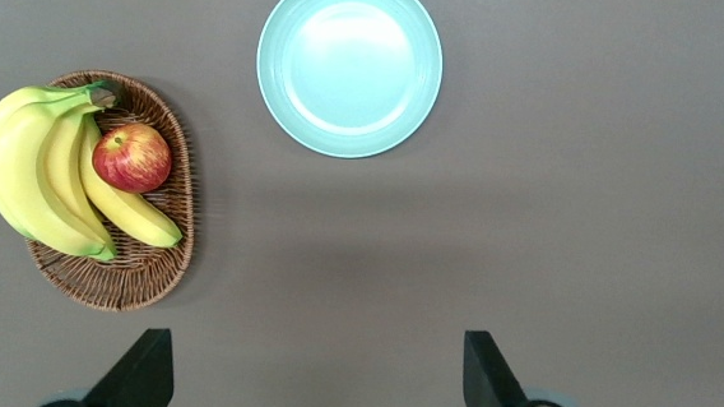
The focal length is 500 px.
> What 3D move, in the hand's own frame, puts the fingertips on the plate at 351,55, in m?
The gripper should go 0.010 metres to the right, 0.136 metres up and 0.389 metres forward.
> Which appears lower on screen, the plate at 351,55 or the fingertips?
In the frame, the fingertips appear lower than the plate at 351,55.
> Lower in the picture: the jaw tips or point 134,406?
In the picture, point 134,406 appears lower than the jaw tips.
